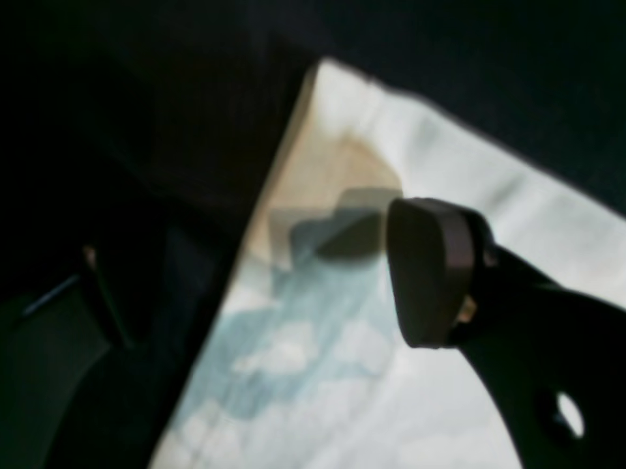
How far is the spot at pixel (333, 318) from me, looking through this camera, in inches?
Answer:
4.8 inches
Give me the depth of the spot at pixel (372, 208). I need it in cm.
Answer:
11.5 centimeters
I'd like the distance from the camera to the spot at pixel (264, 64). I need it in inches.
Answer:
4.0 inches
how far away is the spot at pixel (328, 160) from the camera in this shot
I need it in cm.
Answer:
11.0 centimeters
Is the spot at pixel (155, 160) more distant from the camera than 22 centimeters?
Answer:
no
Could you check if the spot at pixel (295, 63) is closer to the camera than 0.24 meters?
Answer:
yes
